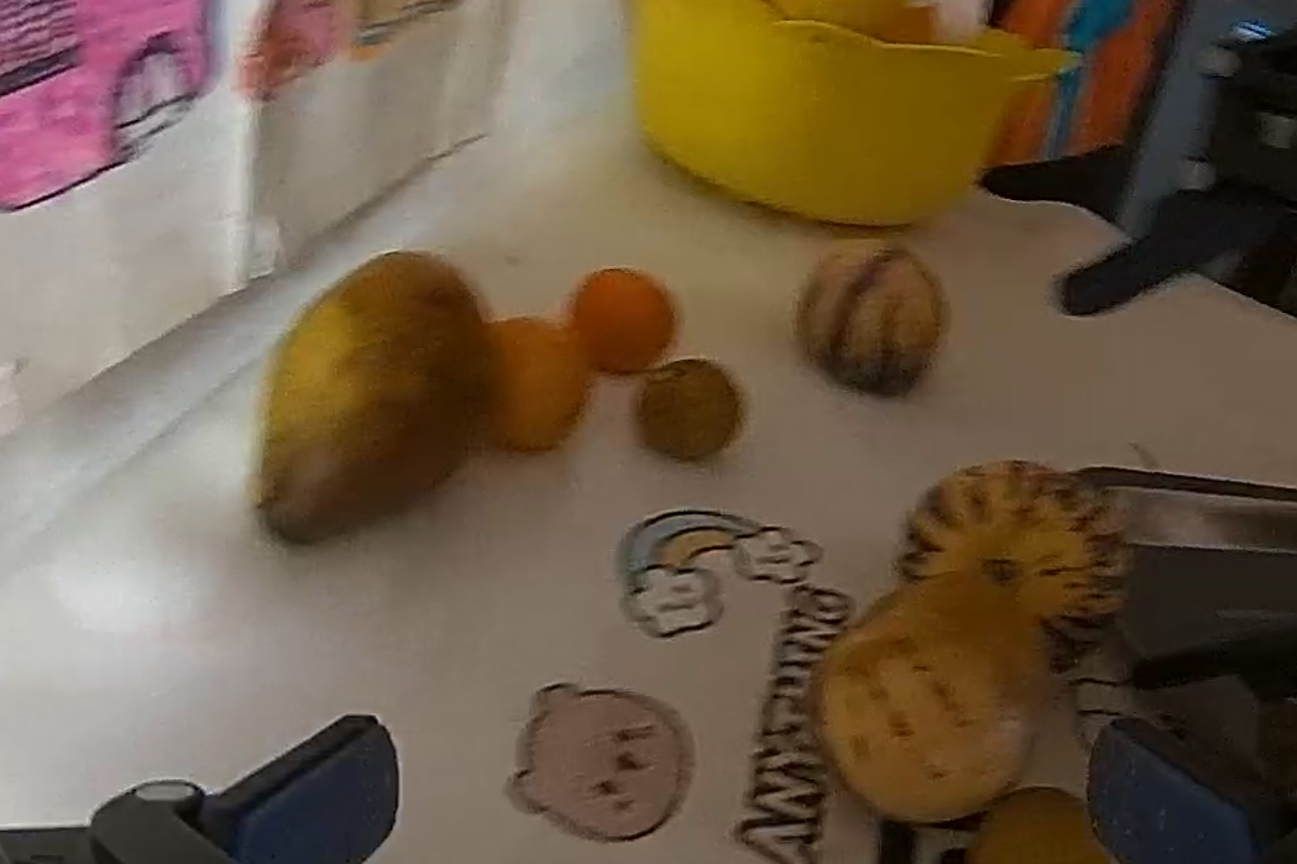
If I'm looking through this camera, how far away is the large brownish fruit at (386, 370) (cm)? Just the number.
21.6
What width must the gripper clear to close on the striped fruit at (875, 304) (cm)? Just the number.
4.7
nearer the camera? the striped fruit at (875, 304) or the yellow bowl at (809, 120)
striped fruit
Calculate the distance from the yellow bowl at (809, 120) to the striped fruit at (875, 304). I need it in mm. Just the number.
117
